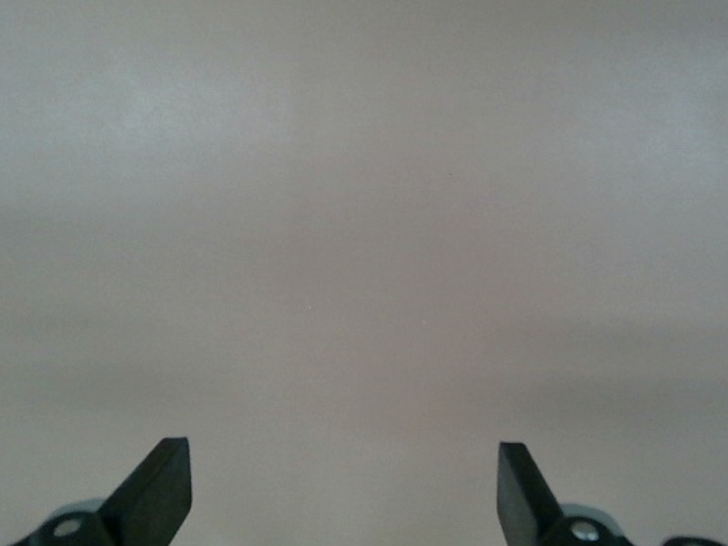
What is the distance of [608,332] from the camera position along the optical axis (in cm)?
58.9

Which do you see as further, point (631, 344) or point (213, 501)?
point (213, 501)

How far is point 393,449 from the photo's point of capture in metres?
0.628

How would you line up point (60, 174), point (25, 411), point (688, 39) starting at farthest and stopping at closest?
point (25, 411) > point (60, 174) > point (688, 39)

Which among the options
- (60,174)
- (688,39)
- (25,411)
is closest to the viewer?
(688,39)

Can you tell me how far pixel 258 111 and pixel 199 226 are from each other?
146mm

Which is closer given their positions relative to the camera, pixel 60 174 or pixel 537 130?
pixel 537 130

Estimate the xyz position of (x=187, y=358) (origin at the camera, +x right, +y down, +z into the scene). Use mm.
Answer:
(-208, 101, 629)

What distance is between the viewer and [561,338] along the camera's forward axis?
0.594m

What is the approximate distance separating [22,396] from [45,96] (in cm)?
35.6

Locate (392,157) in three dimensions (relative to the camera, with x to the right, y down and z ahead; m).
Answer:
(0.032, -0.127, 0.577)

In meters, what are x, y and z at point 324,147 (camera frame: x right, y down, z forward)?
(-0.043, -0.140, 0.580)

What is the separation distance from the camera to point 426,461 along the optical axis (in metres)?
0.627

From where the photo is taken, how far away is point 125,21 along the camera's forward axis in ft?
1.878

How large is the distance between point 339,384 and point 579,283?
29.9cm

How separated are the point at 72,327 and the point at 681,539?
669 mm

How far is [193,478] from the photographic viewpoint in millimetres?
651

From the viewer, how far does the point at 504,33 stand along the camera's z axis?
548 mm

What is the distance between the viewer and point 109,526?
0.384 feet

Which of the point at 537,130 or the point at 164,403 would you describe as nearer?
the point at 537,130

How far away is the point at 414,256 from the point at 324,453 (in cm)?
26.0

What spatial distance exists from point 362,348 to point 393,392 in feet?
0.209

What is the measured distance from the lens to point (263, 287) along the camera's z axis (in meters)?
0.610
